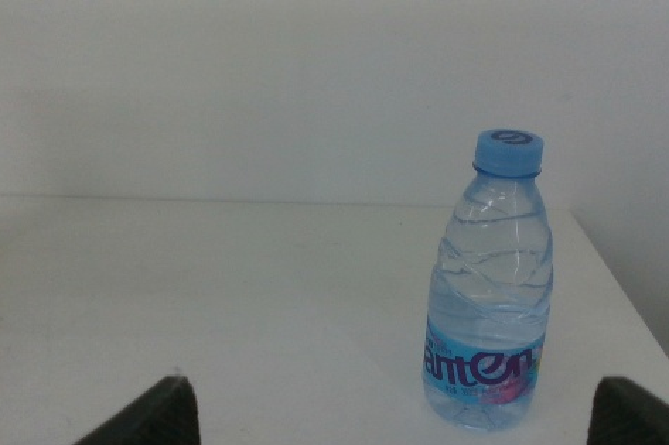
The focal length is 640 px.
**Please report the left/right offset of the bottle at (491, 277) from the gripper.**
Just about 2.3 in right.

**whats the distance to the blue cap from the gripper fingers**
8.3 in away.

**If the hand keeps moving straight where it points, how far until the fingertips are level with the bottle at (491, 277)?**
Around 7.9 in to go.

